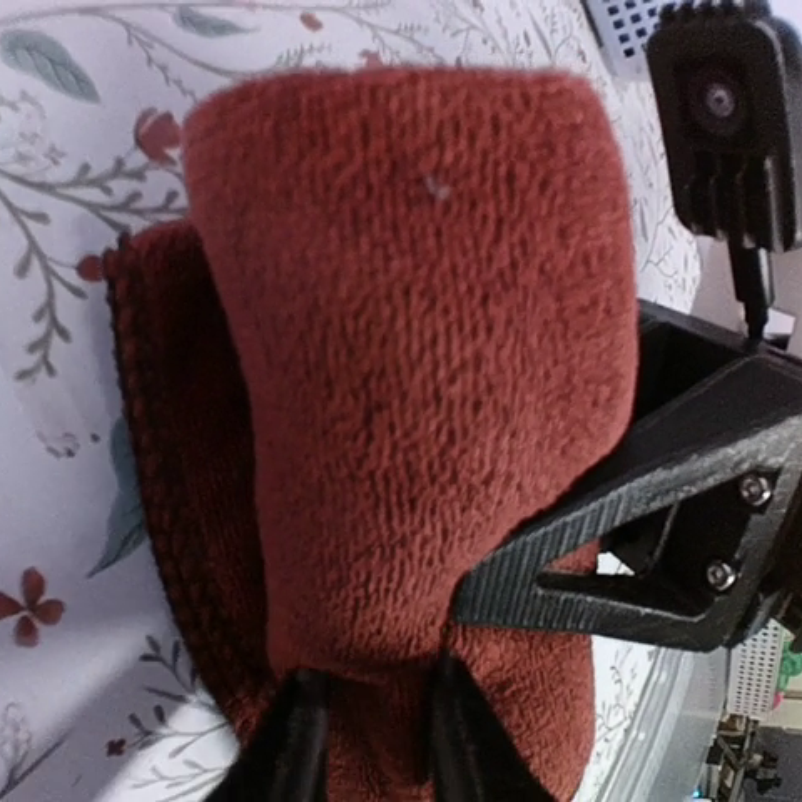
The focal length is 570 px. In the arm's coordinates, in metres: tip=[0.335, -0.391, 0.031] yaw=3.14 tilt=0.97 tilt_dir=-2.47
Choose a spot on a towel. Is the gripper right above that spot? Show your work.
Towel: at (400, 335)
Spot straight below the gripper: (379, 680)
Offset right in the image ≈ -0.026 m, ignoring height (the point only appears right of the landing spot because of the viewpoint)
Offset up in the image ≈ 0.055 m
Image right, in the arm's axes = (cos(yaw), sin(yaw)) = (cos(3.14), sin(3.14)) = (-1.000, 0.002)
Image up, in the arm's axes = (-sin(yaw), cos(yaw)) = (-0.002, -1.000)
Move = offset right × image right + offset up × image up = -0.026 × (-1.000, 0.002) + 0.055 × (-0.002, -1.000) = (0.026, -0.055) m
Target = tip + move = (0.335, -0.391) + (0.026, -0.055) = (0.361, -0.446) m
Length of the move = √(0.026² + (-0.055)²) = 0.061 m
Lined up (within 0.02 m)? 0.061 ≥ 0.02, so no
